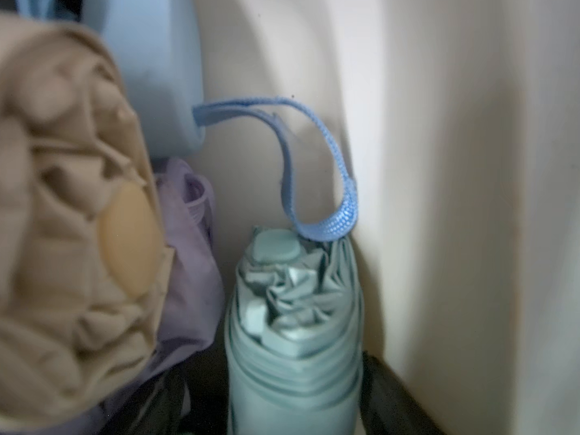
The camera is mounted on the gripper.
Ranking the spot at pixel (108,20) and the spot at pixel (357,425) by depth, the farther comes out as the spot at pixel (357,425).
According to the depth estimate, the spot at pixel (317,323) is 7.8 centimetres from the camera.
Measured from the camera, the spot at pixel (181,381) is 9.5 centimetres away.
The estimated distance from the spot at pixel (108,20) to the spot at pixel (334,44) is 6.5 centimetres.
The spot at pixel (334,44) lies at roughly 8.8 centimetres from the camera.
